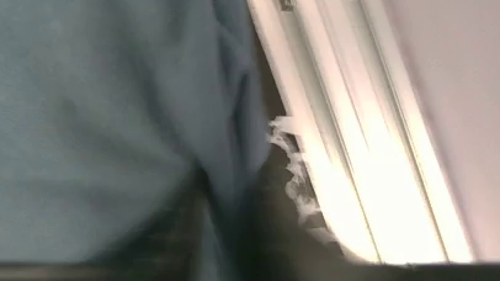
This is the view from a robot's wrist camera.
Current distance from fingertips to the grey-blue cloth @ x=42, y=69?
0.064 meters

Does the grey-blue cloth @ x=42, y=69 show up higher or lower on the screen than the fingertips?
higher

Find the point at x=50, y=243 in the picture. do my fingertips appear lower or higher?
higher

